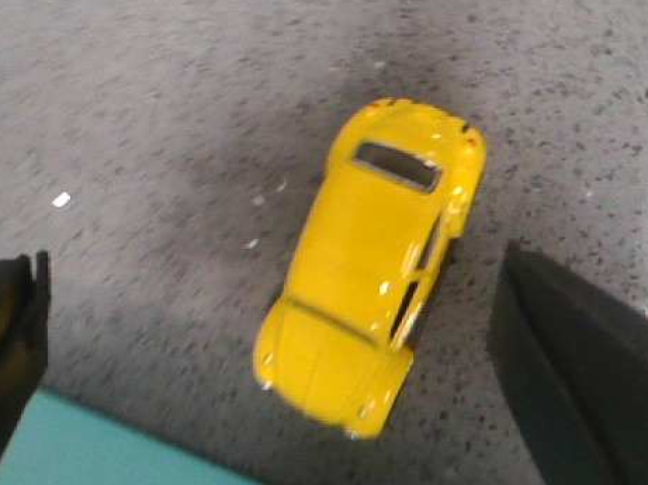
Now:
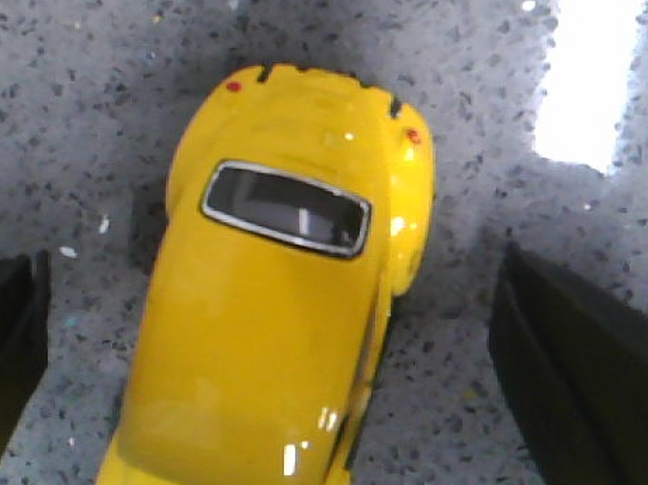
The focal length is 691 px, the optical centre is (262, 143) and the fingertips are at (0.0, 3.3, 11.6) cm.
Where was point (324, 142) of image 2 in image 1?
[421, 137]
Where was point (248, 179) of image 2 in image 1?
[376, 150]
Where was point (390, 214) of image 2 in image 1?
[452, 173]
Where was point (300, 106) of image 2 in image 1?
[410, 118]
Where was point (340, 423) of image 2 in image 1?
[409, 283]
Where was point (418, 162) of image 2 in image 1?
[473, 155]
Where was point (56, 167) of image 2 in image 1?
[260, 149]
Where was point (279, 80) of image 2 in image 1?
[400, 106]
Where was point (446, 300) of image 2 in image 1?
[485, 253]
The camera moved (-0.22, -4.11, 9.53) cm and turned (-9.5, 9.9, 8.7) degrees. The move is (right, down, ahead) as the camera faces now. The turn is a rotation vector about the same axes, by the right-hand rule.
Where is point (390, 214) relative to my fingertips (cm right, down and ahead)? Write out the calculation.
Same point in image 1: (452, 173)
Lens distortion: small
Without the rotation = (452, 173) rotated by (9.5, -9.9, -8.7) degrees = (323, 39)
Disparity in y = 39 − 214 = -175 px
Pixels from centre = 39 − 143 = -104 px
Depth = (focal length × move down − pixels from centre × move ahead) ÷ disparity = (691 × (-4.11) − (-104) × 9.53) ÷ (-175) = (-2840.01 − (-991.12)) ÷ (-175) = -1848.89 ÷ (-175) = 10.6 cm
Right of the camera = (x − centre x) × depth ÷ focal length = (390 − 262) × 10.6 ÷ 691 = 2.0 cm
Down from the camera = (y − centre y) × depth ÷ focal length = (214 − 143) × 10.6 ÷ 691 = 1.1 cm
Offset = (right, down, depth) − fingertips = (2.0, 1.1, 10.6) − (0.0, 3.3, 11.6) = (2.0, -2.2, -1.0) cm
Between the fingers? no
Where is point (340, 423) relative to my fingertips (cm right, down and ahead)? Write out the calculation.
Same point in image 1: (409, 283)
Lens distortion: small
Without the rotation = (409, 283) rotated by (9.5, -9.9, -8.7) degrees = (296, 151)
Disparity in y = 151 − 423 = -272 px
Pixels from centre = 151 − 143 = 8 px
Depth = (focal length × move down − pixels from centre × move ahead) ÷ disparity = (691 × (-4.11) − 8 × 9.53) ÷ (-272) = (-2840.01 − 76.24) ÷ (-272) = -2916.25 ÷ (-272) = 10.7 cm
Right of the camera = (x − centre x) × depth ÷ focal length = (340 − 262) × 10.7 ÷ 691 = 1.2 cm
Down from the camera = (y − centre y) × depth ÷ focal length = (423 − 143) × 10.7 ÷ 691 = 4.3 cm
Offset = (right, down, depth) − fingertips = (1.2, 4.3, 10.7) − (0.0, 3.3, 11.6) = (1.2, 1.0, -0.9) cm
Between the fingers? yes
